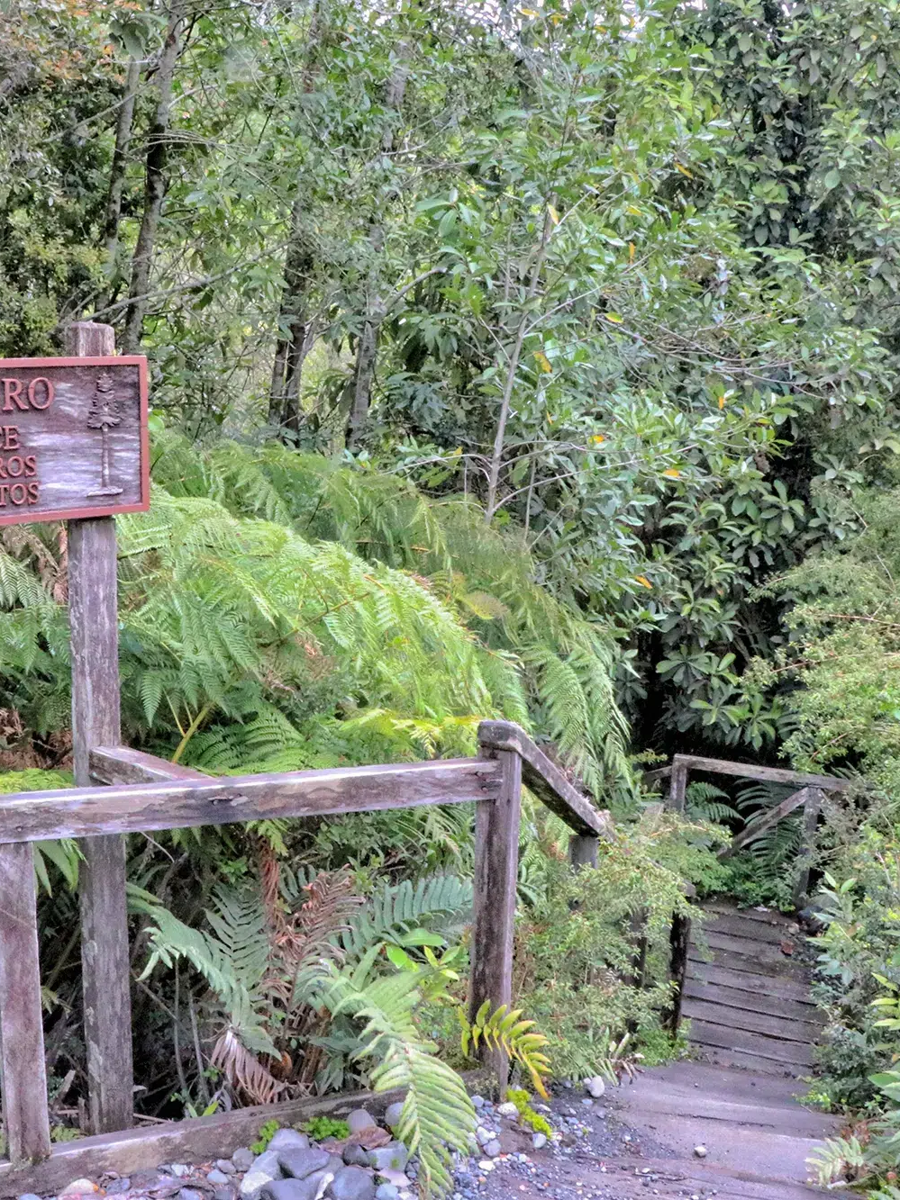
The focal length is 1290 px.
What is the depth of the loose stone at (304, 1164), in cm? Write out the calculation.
Endpoints: (280, 1165), (331, 1159)
Actual size ≈ 13.1 cm
Apparent size = √((331 − 280)² + (1165 − 1159)²) = 51 px
Distance from the camera = focal length × actual size / apparent size = 1290 × 13.1 / 51 = 331.4 cm
